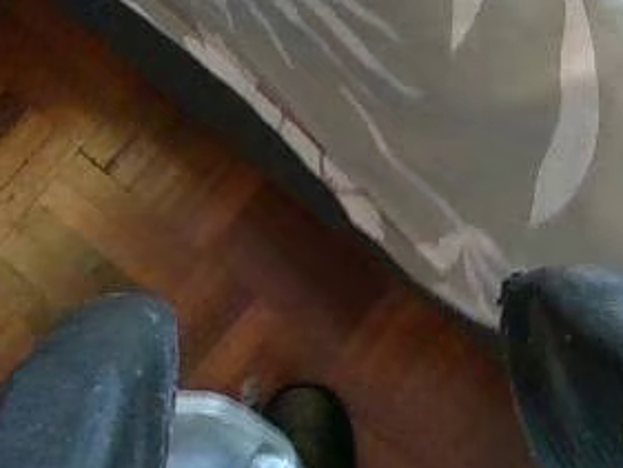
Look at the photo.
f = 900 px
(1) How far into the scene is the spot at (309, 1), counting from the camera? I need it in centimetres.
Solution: The camera is 34.7 centimetres from the spot at (309, 1).
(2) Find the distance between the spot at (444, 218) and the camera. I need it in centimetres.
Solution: About 39.2 centimetres from the camera.
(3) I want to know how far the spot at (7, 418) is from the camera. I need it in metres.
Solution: 0.068 metres.
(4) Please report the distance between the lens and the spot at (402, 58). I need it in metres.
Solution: 0.334 metres from the camera.
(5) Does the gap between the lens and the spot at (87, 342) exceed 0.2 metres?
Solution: No.
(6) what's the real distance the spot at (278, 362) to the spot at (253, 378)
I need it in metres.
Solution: Somewhere around 0.022 metres.
